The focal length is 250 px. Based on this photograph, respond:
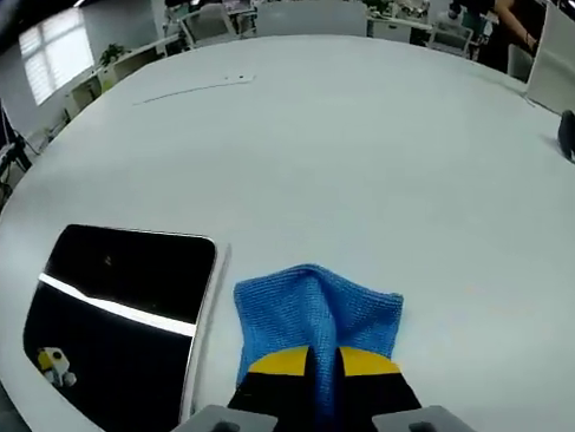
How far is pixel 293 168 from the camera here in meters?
0.22

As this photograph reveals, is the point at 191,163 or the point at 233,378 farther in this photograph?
the point at 191,163

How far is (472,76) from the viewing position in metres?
0.49

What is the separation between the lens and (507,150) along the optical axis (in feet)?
0.78

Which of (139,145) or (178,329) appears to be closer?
(178,329)

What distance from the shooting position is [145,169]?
0.25 metres

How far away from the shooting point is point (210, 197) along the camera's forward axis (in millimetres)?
204

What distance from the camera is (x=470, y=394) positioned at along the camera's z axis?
85mm

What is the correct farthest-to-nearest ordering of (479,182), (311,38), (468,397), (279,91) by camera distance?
1. (311,38)
2. (279,91)
3. (479,182)
4. (468,397)

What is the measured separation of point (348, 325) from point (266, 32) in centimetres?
118.2

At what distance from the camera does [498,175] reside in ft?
0.67

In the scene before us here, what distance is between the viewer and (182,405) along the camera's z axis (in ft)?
0.32

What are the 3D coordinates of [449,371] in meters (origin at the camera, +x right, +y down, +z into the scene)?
(0.092, 0.088, 0.099)

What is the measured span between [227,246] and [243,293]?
50 mm

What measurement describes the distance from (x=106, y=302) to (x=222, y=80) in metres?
0.44

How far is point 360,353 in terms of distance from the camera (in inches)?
3.62

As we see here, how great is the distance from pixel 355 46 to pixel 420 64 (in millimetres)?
211

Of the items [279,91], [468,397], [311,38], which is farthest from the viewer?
[311,38]

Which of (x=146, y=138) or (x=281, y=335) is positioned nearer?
(x=281, y=335)

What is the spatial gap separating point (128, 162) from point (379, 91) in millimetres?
380

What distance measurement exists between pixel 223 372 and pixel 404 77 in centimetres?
53.8

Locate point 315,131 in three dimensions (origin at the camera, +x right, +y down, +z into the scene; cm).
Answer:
(3.0, -9.3, 25.9)

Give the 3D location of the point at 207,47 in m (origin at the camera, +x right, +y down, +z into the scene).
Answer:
(-0.353, -0.720, 0.842)
